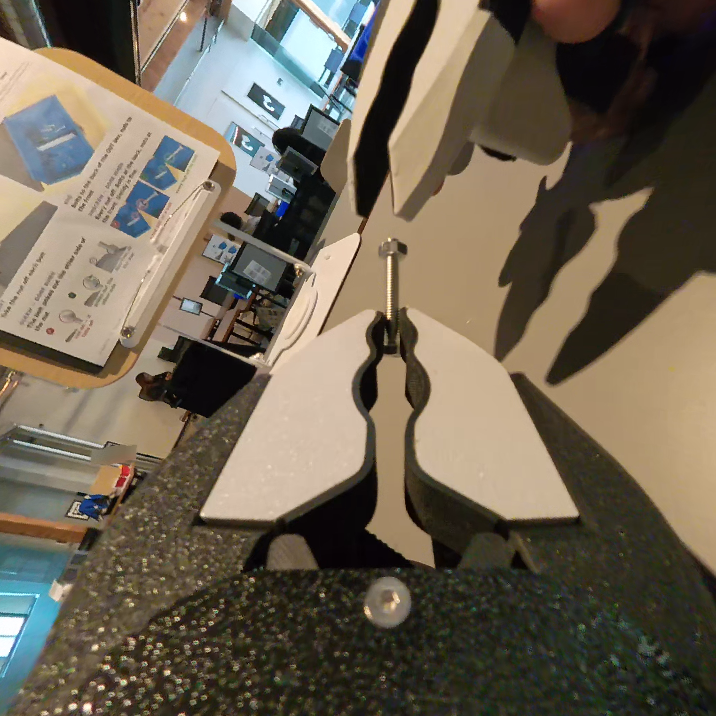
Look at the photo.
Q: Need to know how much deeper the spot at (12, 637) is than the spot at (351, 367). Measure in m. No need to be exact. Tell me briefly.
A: 5.15m more distance.
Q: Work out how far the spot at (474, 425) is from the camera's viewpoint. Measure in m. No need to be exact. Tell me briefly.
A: 0.08m or so.
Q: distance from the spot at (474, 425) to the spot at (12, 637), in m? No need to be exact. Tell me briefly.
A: Close to 7.53m.
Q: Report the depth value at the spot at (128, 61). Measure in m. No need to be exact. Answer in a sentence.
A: The spot at (128, 61) sits about 3.51m away.
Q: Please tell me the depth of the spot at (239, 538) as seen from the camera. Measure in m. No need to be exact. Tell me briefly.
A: Maybe 0.06m.
